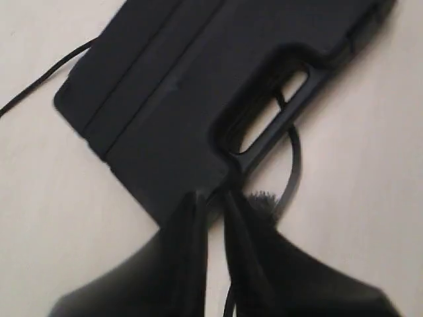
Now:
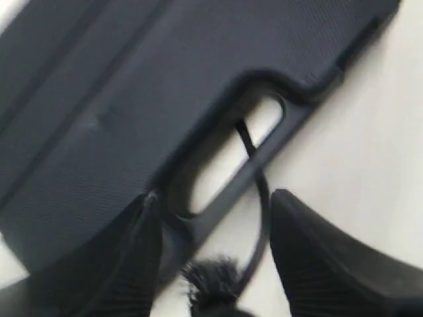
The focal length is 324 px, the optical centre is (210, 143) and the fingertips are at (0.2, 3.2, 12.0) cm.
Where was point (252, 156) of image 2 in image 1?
[284, 109]
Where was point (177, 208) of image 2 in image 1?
[231, 150]
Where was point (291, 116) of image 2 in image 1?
[314, 78]
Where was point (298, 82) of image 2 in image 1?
[317, 50]
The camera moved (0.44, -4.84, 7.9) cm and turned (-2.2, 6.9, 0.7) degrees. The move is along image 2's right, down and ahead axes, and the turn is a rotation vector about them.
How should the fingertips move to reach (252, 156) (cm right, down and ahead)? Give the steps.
Match in image 1: (284, 109)
Lens distortion: small
With the camera's turn undone = (284, 109) rotated by (2.2, -6.9, -0.7) degrees = (244, 96)
Parallax in y = 96 - 156 = -60 px
Pixels from centre = 96 - 143 = -47 px
Depth = (focal length * move down - pixels from centre * move ahead) / parallax = (324 * (-4.84) - (-47) * 7.9) / (-60) = (-1568.16 - (-371.3)) / (-60) = -1196.86 / (-60) = 19.9 cm
Right of the camera = (x - centre x) * depth / focal length = (252 - 210) * 19.9 / 324 = 2.6 cm
Down from the camera = (y - centre y) * depth / focal length = (156 - 143) * 19.9 / 324 = 0.8 cm
Offset = (right, down, depth) - fingertips = (2.6, 0.8, 19.9) - (0.2, 3.2, 12.0) = (2.4, -2.4, 7.9) cm
Between the fingers? no
